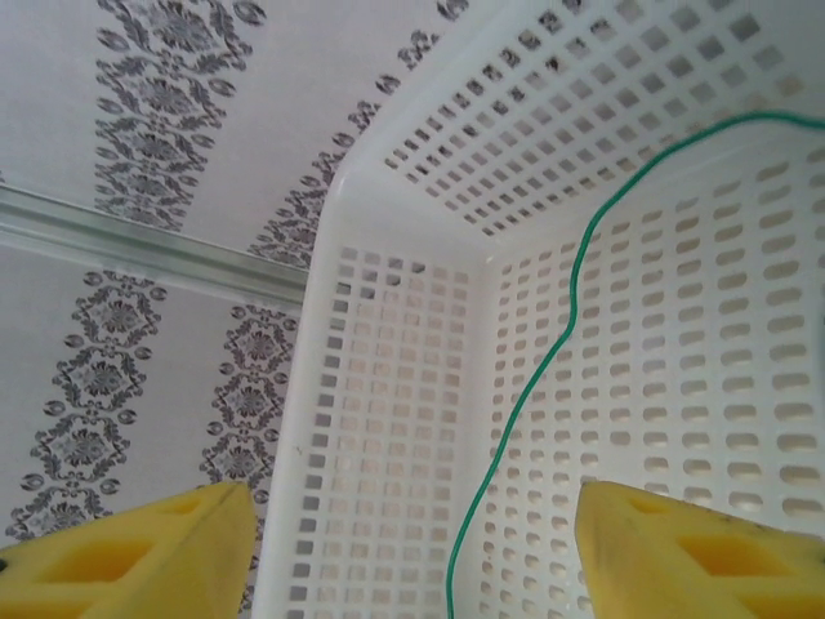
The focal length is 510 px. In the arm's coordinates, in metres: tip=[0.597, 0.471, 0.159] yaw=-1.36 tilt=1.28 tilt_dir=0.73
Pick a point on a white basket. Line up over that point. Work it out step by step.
White basket: at (387, 426)
Going straight down, the gripper lands at: (787, 541)
Error right in the image: about -0.156 m
Error up in the image: about 0.071 m
Image right, in the arm's axes = (cos(yaw), sin(yaw)) = (cos(-1.36), sin(-1.36)) = (0.209, -0.978)
Image up, in the arm's axes = (-sin(yaw), cos(yaw)) = (0.978, 0.209)
Move = error right * image right + error up * image up = -0.156 * (0.209, -0.978) + 0.071 * (0.978, 0.209) = (0.037, 0.167) m
Goal = tip + move = (0.597, 0.471) + (0.037, 0.167) = (0.634, 0.638) m
Distance to move = sqrt(0.037^2 + 0.167^2) = 0.171 m
Lined up before the move (within 0.02 m)? 0.171 >= 0.02, so no
